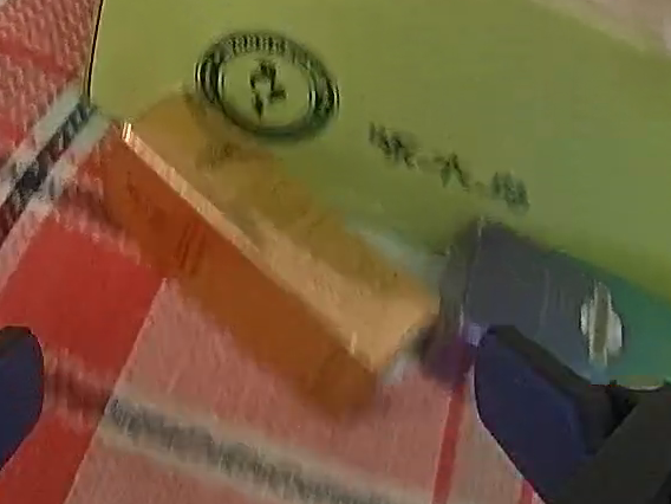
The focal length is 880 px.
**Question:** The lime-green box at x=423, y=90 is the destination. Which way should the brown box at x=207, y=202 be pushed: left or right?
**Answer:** right

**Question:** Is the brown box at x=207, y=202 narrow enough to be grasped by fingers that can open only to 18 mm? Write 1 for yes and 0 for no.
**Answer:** 0

